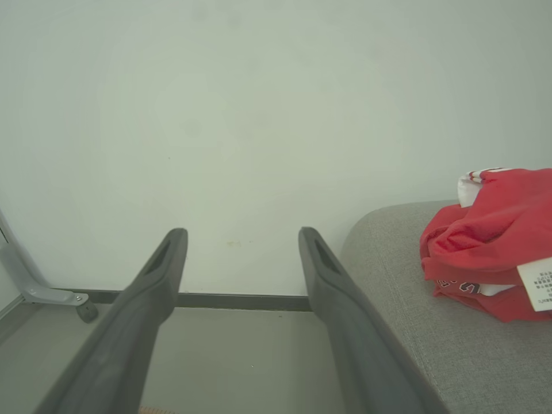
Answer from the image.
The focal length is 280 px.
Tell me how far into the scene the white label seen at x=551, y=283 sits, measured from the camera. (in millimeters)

Close to 172mm.

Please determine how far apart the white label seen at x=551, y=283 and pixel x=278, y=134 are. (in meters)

I get 0.433m.

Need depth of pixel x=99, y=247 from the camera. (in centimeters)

Pixel x=99, y=247 sits about 68.7cm away.

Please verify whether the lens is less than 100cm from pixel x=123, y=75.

Yes.

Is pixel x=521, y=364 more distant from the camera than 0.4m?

No.

